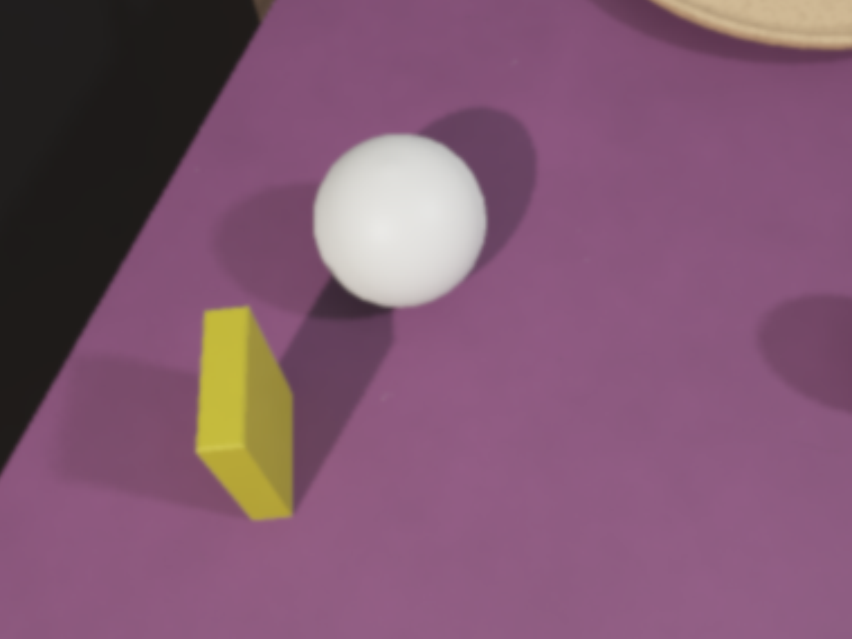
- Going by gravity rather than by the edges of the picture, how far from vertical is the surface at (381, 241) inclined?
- 41 degrees.
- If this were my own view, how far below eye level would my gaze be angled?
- 60 degrees.
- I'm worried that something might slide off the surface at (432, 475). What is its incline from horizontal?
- 0 degrees.
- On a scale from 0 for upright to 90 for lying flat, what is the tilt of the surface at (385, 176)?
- 83 degrees.
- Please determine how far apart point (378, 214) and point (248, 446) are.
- 81 mm.
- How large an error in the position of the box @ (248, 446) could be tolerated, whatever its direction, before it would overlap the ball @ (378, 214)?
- 34 mm.
